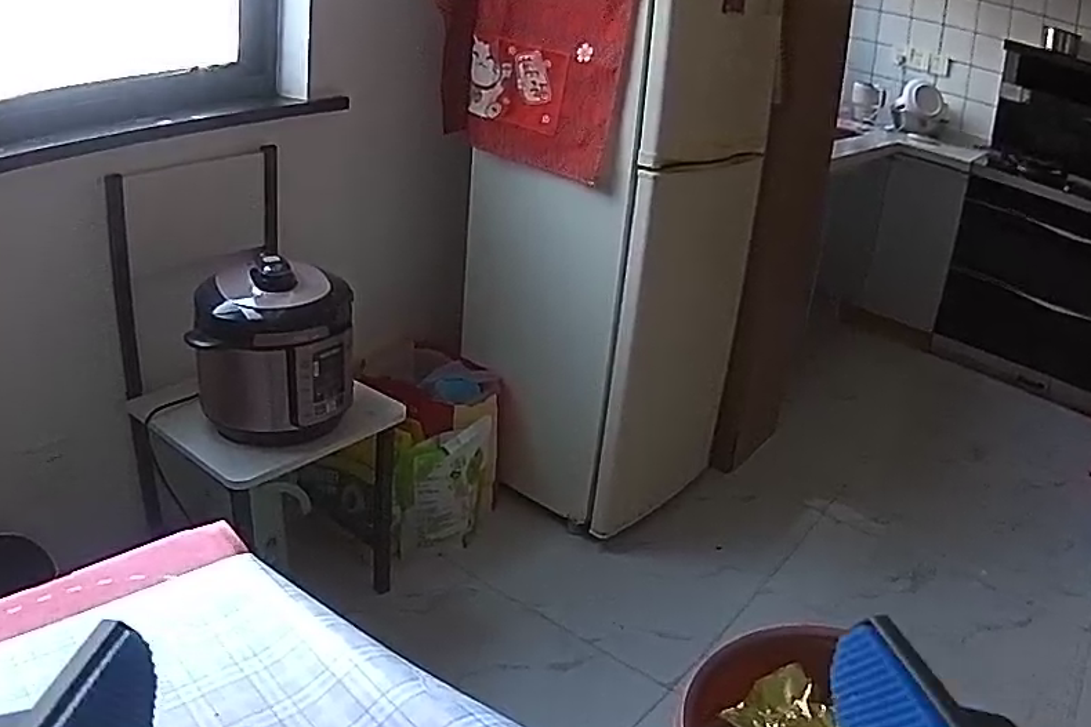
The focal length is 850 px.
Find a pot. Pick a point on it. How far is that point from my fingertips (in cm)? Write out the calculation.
Where the fingertips would meet: pixel (497, 616), depth ≈ 13.1 cm
Pot: pixel (269, 334), depth ≈ 129.8 cm
Forward = object depth - fingertip depth = 129.8 - 13.1 = 116.7 cm
Right of the fingertips ≈ -35.7 cm
Down from the fingertips ≈ -12.8 cm
Total distance = sqrt(forward^2 + right^2 + down^2) = sqrt(116.7^2 + (-35.7)^2 + (-12.8)^2) = 122.7 cm
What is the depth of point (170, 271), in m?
1.52
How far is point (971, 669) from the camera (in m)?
1.58
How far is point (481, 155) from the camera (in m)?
1.80
